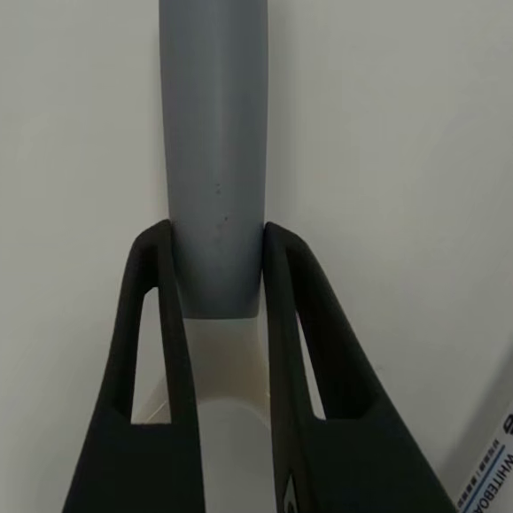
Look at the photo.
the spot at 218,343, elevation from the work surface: 1.7 cm
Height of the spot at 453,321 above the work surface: 0.0 cm
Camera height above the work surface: 14.4 cm
